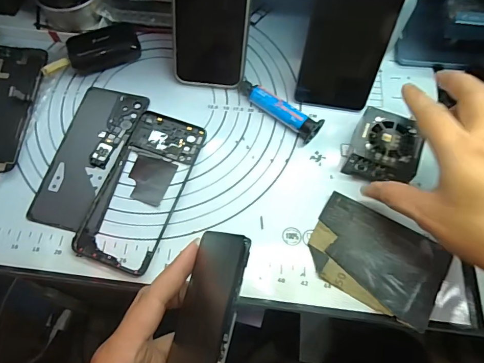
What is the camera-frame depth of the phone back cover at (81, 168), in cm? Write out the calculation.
Edge pixels: (121, 92), (47, 225)
Real size parallel to the image plane ≈ 15.1 cm
Size in the image = √((121 - 47)² + (225 - 92)²) = 152 px
Focal length ≈ 370 px
Distance from the camera = focal length · real size / size in the image = 370 · 15.1 / 152 = 36.8 cm
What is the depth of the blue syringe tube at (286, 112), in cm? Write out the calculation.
Edge pixels: (239, 88), (319, 131)
Real size parallel to the image plane ≈ 9.3 cm
Size in the image = √((319 - 239)² + (131 - 88)²) = 91 px
Distance from the camera = focal length · real size / size in the image = 370 · 9.3 / 91 = 37.8 cm
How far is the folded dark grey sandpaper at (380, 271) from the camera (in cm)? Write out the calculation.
Edge pixels: (312, 231), (437, 294)
Real size parallel to the image plane ≈ 12.2 cm
Size in the image = √((437 - 312)² + (294 - 231)²) = 140 px
Distance from the camera = focal length · real size / size in the image = 370 · 12.2 / 140 = 32.2 cm
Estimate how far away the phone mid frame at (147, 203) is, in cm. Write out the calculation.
Edge pixels: (175, 118), (105, 265)
Real size parallel to the image plane ≈ 15.5 cm
Size in the image = √((175 - 105)² + (265 - 118)²) = 163 px
Distance from the camera = focal length · real size / size in the image = 370 · 15.5 / 163 = 35.2 cm
